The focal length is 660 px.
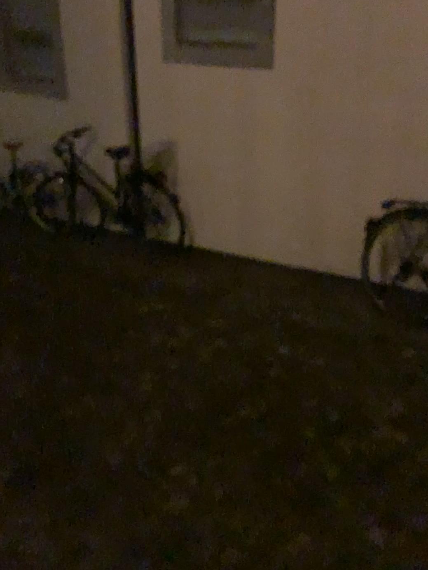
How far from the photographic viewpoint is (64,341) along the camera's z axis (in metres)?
4.23

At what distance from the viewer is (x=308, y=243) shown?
4935mm

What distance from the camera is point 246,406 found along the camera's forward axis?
3.33 m

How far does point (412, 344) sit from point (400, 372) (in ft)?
1.16

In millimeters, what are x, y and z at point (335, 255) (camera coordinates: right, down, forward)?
(880, -215, 4778)

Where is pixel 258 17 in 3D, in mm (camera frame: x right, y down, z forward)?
(310, -1848, 4639)

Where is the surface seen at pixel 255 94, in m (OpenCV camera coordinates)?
(0.30, -1.38, 4.85)

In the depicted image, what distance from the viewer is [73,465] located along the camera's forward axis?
2.93 meters

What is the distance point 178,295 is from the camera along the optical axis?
4.94 m

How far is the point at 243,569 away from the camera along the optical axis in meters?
2.26

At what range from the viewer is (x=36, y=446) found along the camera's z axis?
122 inches

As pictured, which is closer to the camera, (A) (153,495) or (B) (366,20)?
(A) (153,495)

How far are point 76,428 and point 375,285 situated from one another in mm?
2359

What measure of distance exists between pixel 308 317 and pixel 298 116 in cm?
142

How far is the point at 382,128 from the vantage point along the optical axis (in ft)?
13.9

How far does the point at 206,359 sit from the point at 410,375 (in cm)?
115

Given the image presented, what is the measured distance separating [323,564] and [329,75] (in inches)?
125

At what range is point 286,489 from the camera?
2665 millimetres

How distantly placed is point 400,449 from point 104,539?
1317mm
